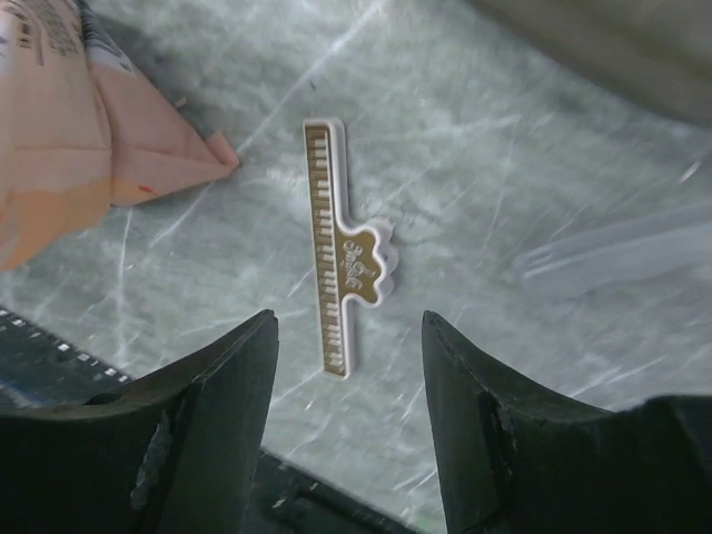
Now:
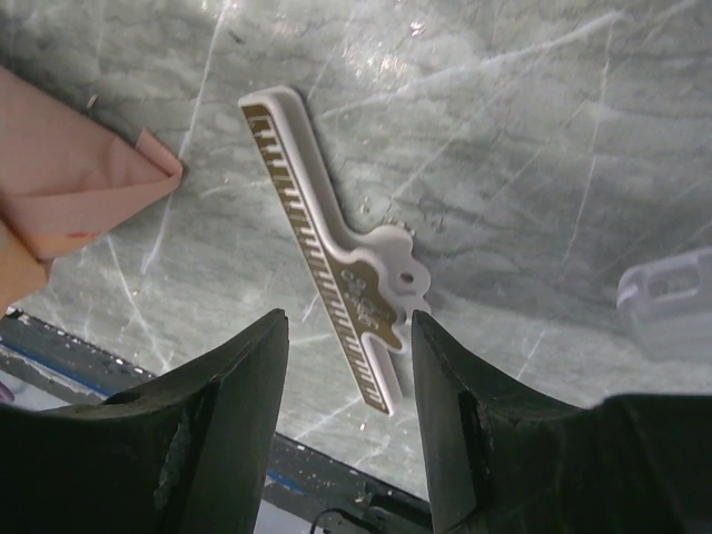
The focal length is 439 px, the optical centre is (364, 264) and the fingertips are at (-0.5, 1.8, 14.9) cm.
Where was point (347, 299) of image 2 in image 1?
[341, 266]
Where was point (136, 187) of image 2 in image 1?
[203, 163]
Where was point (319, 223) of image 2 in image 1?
[338, 206]
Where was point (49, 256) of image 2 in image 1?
[116, 202]
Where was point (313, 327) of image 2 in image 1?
[294, 303]
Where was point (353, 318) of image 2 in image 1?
[340, 284]
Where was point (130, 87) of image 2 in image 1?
[219, 99]
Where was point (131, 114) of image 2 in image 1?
[211, 118]
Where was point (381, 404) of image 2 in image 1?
[339, 367]
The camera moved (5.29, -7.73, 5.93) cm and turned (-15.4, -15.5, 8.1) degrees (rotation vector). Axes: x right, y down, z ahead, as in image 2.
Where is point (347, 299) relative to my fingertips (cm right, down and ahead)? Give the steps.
In image 1: (341, 266)
Lens distortion: small
Corrected for the turn = (341, 266) rotated by (15.4, 15.5, -8.1) degrees = (455, 138)
Parallax in y = 138 − 299 = -161 px
Pixels from centre = 138 − 264 = -126 px
Depth = (focal length × move down − pixels from centre × move ahead) / parallax = (439 × (-7.73) − (-126) × 5.93) / (-161) = (-3393.47 − (-747.18)) / (-161) = -2646.29 / (-161) = 16.4 cm
Right of the camera = (x − centre x) × depth / focal length = (347 − 364) × 16.4 / 439 = -0.6 cm
Down from the camera = (y − centre y) × depth / focal length = (299 − 264) × 16.4 / 439 = 1.3 cm
From the fingertips = (right, down, depth) − fingertips = (-0.6, 1.3, 16.4) − (-0.5, 1.8, 14.9) = (-0.1, -0.5, 1.5) cm
Between the fingers? maybe
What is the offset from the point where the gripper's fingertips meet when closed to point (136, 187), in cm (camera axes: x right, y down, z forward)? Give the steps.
In image 1: (203, 163)
Lens distortion: small
Corrected for the turn = (203, 163) rotated by (15.4, 15.5, -8.1) degrees = (299, 56)
Parallax in x = 299 − 136 = 163 px
Pixels from centre = 299 − 364 = -65 px
Depth = (focal length × move right − pixels from centre × move ahead) / parallax = (439 × 5.29 − (-65) × 5.93) / 163 = (2322.31 − (-385.45)) / 163 = 2707.76 / 163 = 16.6 cm
Right of the camera = (x − centre x) × depth / focal length = (136 − 364) × 16.6 / 439 = -8.6 cm
Down from the camera = (y − centre y) × depth / focal length = (187 − 264) × 16.6 / 439 = -2.9 cm
From the fingertips = (right, down, depth) − fingertips = (-8.6, -2.9, 16.6) − (-0.5, 1.8, 14.9) = (-8.1, -4.7, 1.7) cm
Between the fingers? no
